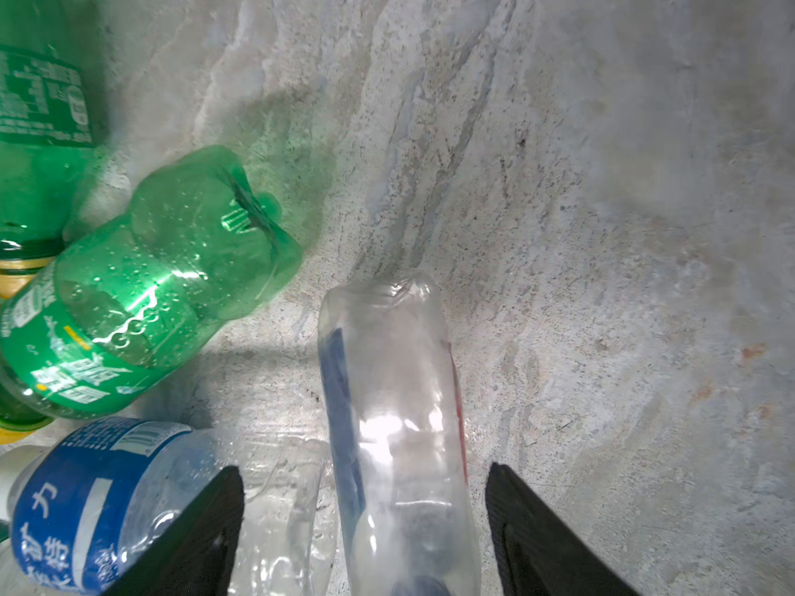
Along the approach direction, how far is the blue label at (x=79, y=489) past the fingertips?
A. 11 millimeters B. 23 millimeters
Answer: B
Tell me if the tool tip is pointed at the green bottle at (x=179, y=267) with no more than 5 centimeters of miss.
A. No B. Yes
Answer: A
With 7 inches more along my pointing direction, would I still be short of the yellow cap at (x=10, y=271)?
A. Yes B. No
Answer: B
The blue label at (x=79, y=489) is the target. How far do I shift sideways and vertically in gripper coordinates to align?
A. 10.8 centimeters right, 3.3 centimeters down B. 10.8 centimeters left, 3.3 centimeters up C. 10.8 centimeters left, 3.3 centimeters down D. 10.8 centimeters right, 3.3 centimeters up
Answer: C
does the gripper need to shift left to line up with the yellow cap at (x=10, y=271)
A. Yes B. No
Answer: A
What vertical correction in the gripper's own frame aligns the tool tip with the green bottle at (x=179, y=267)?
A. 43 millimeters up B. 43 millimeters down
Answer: A
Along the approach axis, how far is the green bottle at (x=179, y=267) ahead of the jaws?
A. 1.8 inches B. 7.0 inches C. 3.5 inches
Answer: A
